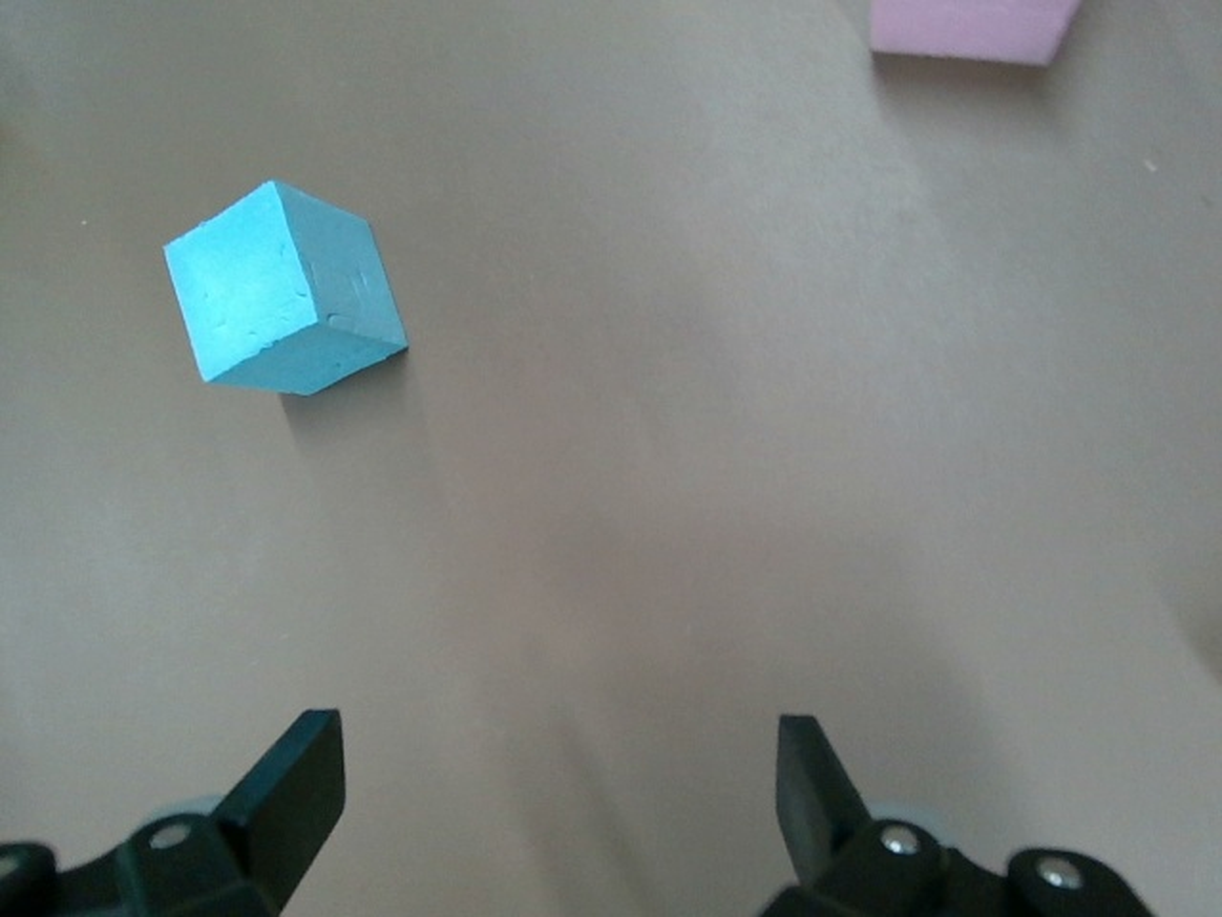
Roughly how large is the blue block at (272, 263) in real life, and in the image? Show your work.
Real span ≈ 8.7 cm
Edge pixels: (249, 194), (315, 390)
Span in the image = √((315 - 249)² + (390 - 194)²) = 207 px
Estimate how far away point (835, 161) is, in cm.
27.3
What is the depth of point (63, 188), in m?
0.403
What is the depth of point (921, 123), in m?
0.264
